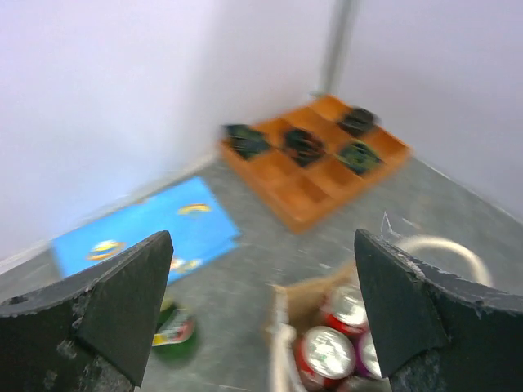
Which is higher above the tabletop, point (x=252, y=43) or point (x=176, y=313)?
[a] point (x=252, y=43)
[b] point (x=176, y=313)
a
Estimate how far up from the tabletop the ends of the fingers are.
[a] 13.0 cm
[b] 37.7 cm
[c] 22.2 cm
b
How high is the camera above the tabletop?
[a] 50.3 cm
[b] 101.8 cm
a
